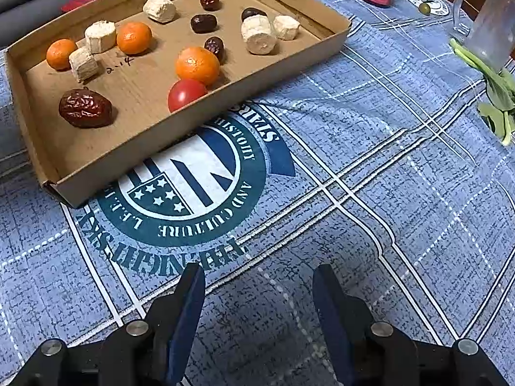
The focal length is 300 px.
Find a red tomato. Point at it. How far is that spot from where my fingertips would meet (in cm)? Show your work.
Where the fingertips would meet: pixel (259, 275), depth ≈ 12.9 cm
Red tomato: pixel (186, 94), depth ≈ 19.7 cm
Ahead = object depth - fingertip depth = 19.7 - 12.9 = 6.8 cm
Right of the fingertips ≈ -5.0 cm
Down from the fingertips ≈ -10.5 cm
Straight-line distance = √(ahead² + right² + down²) = √(6.8² + (-5.0)² + (-10.5)²) = 13.5 cm
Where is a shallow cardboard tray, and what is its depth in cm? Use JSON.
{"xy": [35, 144], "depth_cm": 15.4}
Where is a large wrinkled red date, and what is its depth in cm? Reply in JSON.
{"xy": [85, 108], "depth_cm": 18.8}
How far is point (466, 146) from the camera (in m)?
0.245
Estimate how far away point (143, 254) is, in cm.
16.7
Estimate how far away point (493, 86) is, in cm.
30.8
